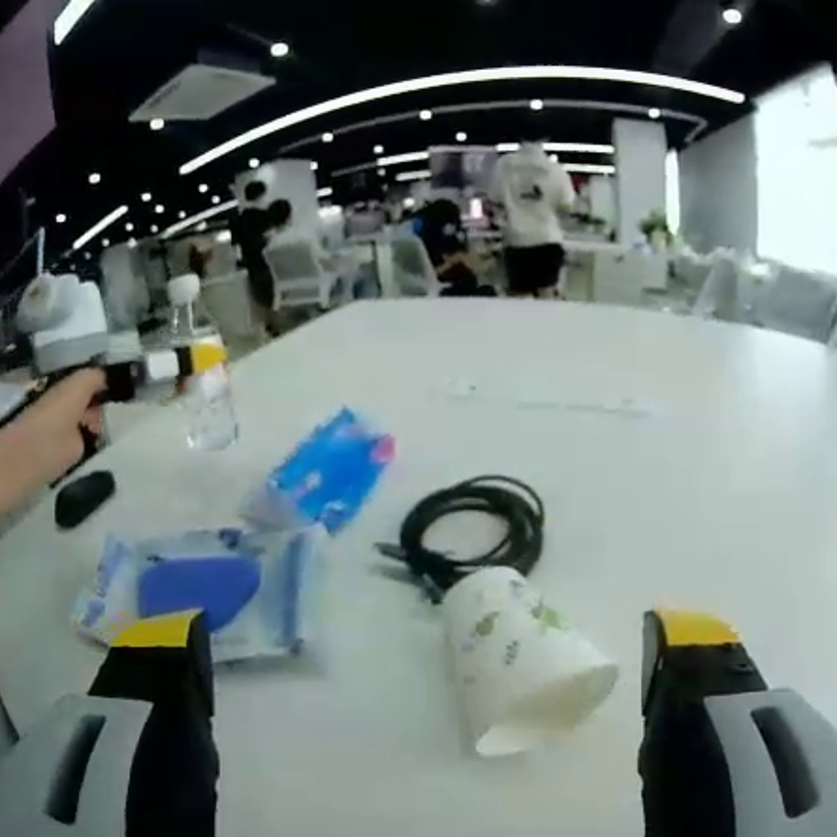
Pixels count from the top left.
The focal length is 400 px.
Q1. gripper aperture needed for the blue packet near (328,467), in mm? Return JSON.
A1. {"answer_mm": 75}

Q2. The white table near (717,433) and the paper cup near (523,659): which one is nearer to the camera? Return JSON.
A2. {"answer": "paper cup"}

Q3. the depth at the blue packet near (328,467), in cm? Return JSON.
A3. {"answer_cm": 34.2}

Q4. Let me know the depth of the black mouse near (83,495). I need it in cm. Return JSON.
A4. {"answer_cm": 33.5}

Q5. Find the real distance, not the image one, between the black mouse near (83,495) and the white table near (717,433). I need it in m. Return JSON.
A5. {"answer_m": 0.727}

